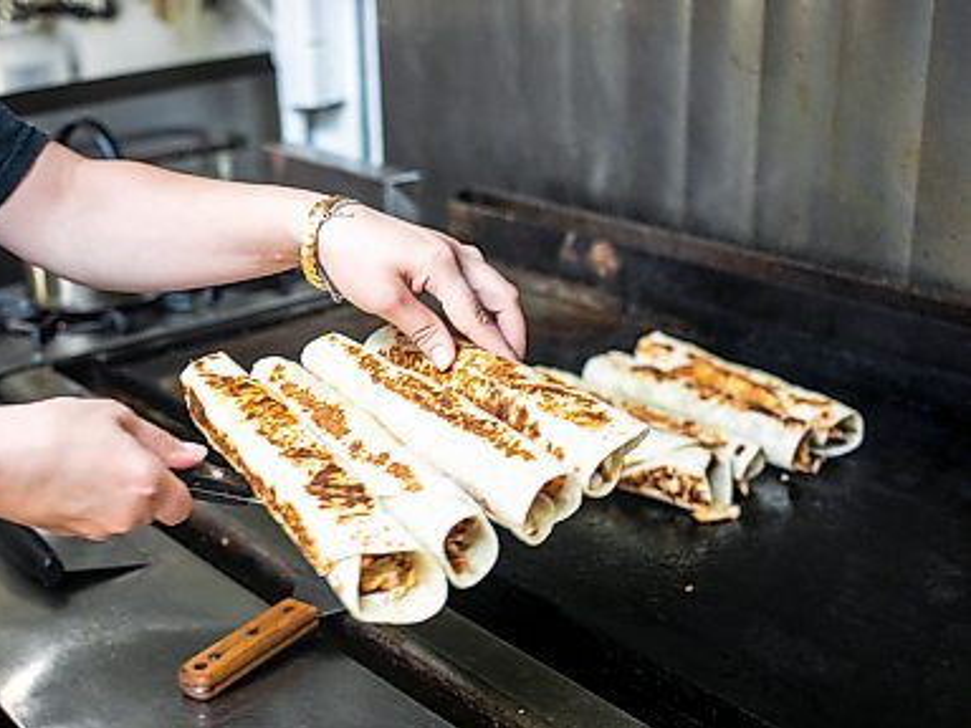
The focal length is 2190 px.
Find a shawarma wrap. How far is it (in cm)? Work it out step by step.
Position in the image: (529, 408)
Opposite edges: (375, 332), (623, 453)
Apparent size = √((623 − 375)² + (453 − 332)²) = 276 px
Actual size ≈ 17.2 cm
Depth = focal length × actual size ÷ apparent size = 2190 × 17.2 ÷ 276 = 136.5 cm
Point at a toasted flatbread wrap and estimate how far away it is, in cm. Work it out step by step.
Position in the image: (453, 438)
Opposite edges: (312, 342), (567, 516)
Apparent size = √((567 − 312)² + (516 − 342)²) = 309 px
Actual size ≈ 19.1 cm
Depth = focal length × actual size ÷ apparent size = 2190 × 19.1 ÷ 309 = 135.4 cm
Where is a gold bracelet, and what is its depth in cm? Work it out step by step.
Position in the image: (312, 243)
Opposite edges: (317, 286), (329, 195)
Apparent size = √((329 − 317)² + (286 − 195)²) = 92 px
Actual size ≈ 5.9 cm
Depth = focal length × actual size ÷ apparent size = 2190 × 5.9 ÷ 92 = 140.4 cm
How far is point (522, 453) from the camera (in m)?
1.323
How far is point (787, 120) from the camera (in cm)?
183.8
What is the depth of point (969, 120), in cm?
169.1
